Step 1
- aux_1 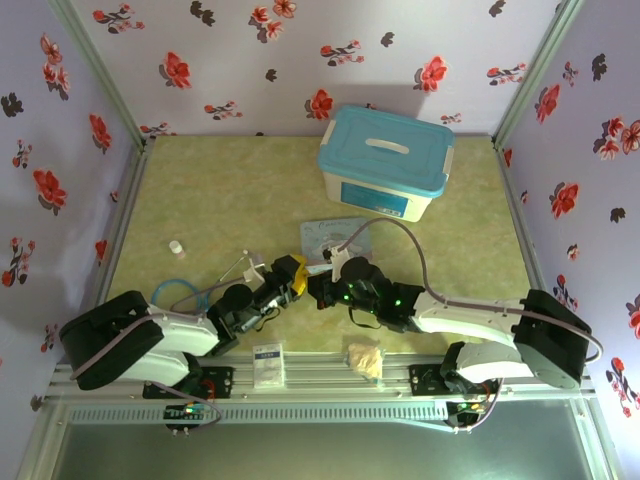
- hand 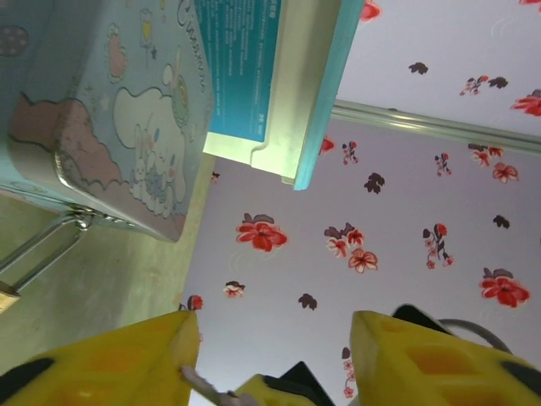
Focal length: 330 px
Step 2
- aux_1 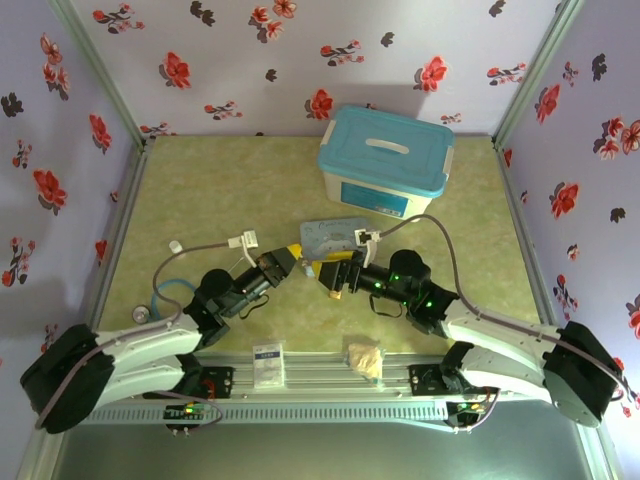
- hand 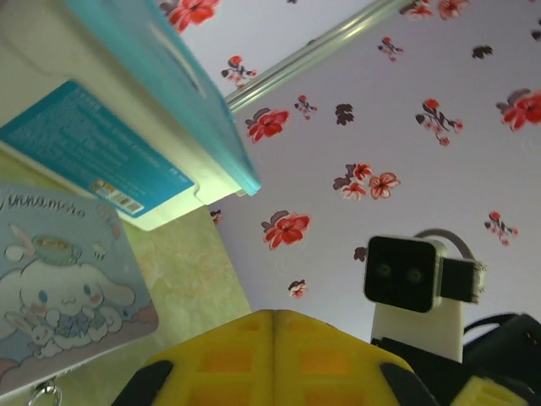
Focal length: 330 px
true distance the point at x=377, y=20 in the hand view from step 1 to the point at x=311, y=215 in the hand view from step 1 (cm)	43
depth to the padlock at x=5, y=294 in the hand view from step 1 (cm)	16
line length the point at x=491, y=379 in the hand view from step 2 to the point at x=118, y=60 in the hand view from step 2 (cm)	32
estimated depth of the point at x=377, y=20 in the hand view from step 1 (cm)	63
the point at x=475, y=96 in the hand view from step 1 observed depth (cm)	77
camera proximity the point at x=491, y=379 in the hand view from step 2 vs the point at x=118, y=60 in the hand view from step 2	point at x=491, y=379 in the hand view from step 2
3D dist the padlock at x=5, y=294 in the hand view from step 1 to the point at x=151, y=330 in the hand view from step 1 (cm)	13
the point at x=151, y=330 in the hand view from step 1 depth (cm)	8
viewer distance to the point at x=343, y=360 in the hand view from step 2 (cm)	7
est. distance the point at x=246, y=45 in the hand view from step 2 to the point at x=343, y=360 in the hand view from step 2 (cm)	78
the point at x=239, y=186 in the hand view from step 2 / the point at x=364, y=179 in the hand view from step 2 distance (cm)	42
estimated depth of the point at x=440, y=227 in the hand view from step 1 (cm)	81
